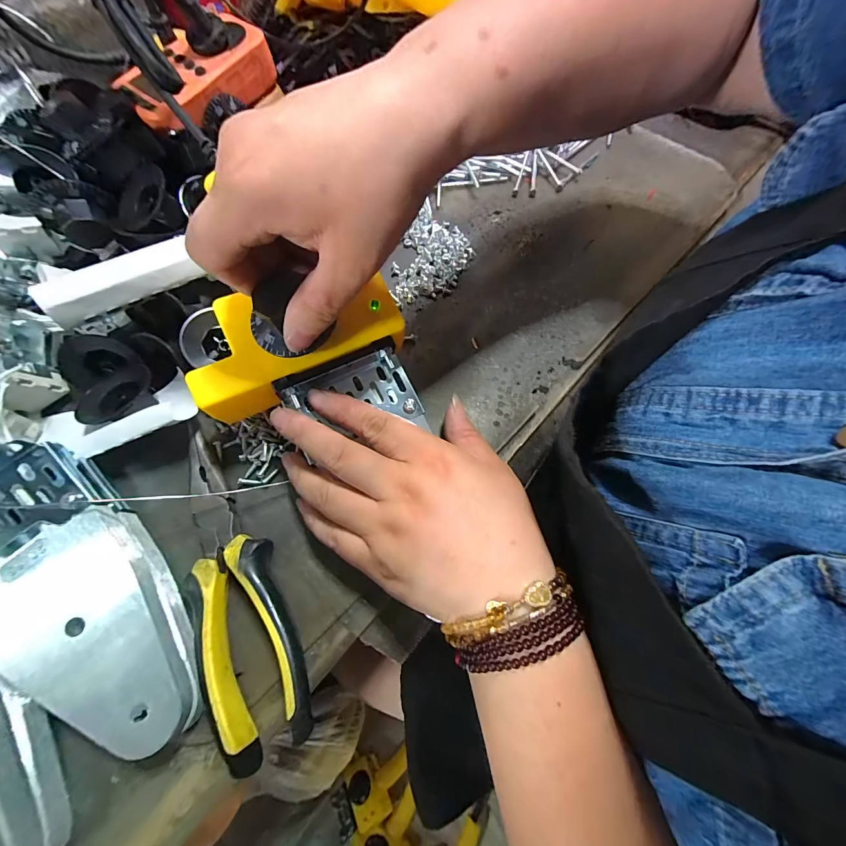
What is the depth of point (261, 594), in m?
0.192
